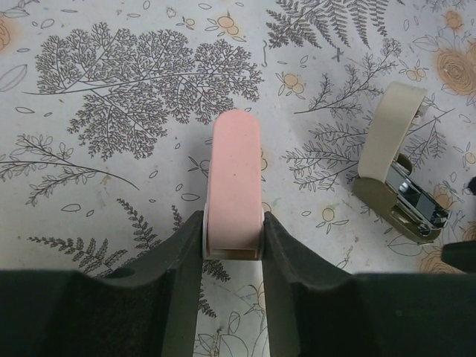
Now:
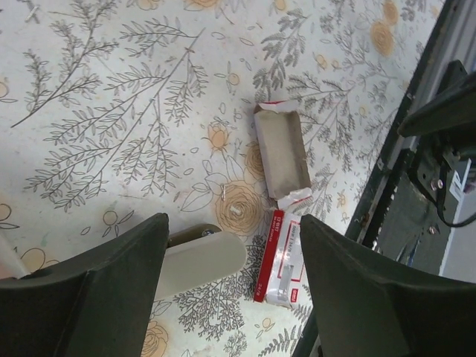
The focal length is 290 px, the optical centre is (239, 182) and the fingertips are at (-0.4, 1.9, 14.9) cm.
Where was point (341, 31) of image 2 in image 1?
out of view
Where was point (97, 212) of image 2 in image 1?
[320, 203]
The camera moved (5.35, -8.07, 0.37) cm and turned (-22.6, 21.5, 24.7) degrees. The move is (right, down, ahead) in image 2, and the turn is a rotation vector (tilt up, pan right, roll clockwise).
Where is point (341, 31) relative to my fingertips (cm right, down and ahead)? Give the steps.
Same point in image 1: out of view, so can't triangulate
Depth ~ 28.5 cm
Right of the camera ~ 10.1 cm
Down from the camera ~ -15.0 cm
From the fingertips = (right, down, depth) - fingertips = (10.1, -15.0, 28.5) - (-0.4, 1.9, 14.9) = (10.5, -16.9, 13.6) cm
Between the fingers? no
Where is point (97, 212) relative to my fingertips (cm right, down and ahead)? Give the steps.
Same point in image 1: (320, 203)
Lens distortion: small
Without the rotation = (320, 203) rotated by (22.6, -21.5, -24.7) degrees = (188, 75)
Disparity in y = 75 - 212 = -137 px
Pixels from centre = 75 - 182 = -107 px
Depth = (focal length * move down - pixels from centre * move ahead) / disparity = (290 * (-8.07) - (-107) * 0.37) / (-137) = (-2340.3 - (-39.59)) / (-137) = -2300.71 / (-137) = 16.8 cm
Right of the camera = (x - centre x) * depth / focal length = (97 - 239) * 16.8 / 290 = -8.2 cm
Down from the camera = (y - centre y) * depth / focal length = (212 - 182) * 16.8 / 290 = 1.7 cm
From the fingertips = (right, down, depth) - fingertips = (-8.2, 1.7, 16.8) - (-0.4, 1.9, 14.9) = (-7.8, -0.2, 1.9) cm
Between the fingers? no
